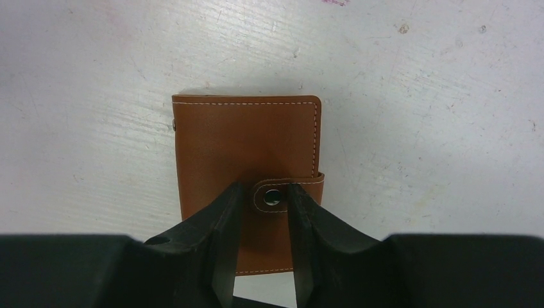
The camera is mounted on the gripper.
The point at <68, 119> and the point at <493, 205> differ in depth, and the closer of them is the point at <68, 119>.
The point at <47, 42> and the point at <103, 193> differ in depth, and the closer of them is the point at <47, 42>.
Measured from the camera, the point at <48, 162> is 162 millimetres away.
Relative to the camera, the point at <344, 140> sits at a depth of 164 millimetres.
